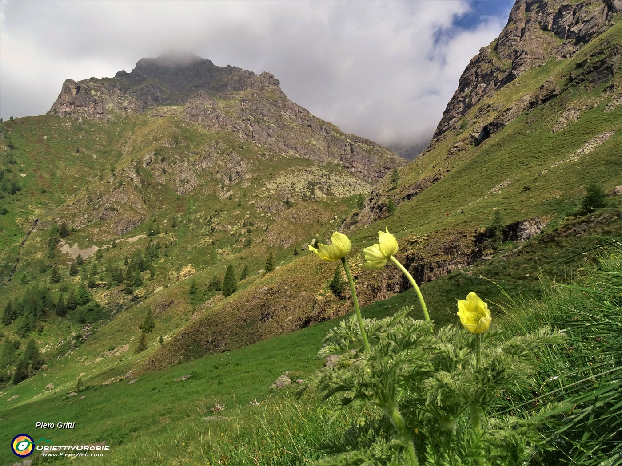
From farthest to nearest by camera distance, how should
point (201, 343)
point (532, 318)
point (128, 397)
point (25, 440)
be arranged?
point (201, 343) → point (128, 397) → point (25, 440) → point (532, 318)

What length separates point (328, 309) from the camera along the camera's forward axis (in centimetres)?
3566

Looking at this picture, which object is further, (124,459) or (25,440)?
(25,440)

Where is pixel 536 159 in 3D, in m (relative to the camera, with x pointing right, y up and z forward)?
(34.04, 11.15, 42.78)

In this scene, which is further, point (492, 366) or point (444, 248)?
point (444, 248)

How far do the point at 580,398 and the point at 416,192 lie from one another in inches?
2922

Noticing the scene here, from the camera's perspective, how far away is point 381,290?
33562 mm

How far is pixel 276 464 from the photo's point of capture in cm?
299

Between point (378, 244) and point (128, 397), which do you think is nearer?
point (378, 244)

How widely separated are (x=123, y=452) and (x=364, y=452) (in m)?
11.5

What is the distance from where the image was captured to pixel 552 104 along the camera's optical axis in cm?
5409

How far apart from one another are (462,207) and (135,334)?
7974cm

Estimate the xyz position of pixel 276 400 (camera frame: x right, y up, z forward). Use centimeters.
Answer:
(-96, -468, 793)

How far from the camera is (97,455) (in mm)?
12906

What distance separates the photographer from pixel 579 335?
2.41 m

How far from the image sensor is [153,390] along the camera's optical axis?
29.0 meters

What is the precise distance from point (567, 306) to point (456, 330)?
6.60 feet

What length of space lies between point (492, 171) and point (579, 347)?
56.0 m

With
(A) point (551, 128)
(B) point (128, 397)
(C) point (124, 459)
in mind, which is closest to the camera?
(C) point (124, 459)

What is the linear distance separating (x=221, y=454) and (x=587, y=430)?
13.3 ft

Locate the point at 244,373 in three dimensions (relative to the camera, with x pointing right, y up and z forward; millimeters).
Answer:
(-6068, -12720, 25766)

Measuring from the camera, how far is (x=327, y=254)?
2.29 m

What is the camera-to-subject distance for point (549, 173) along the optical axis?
35.1 meters
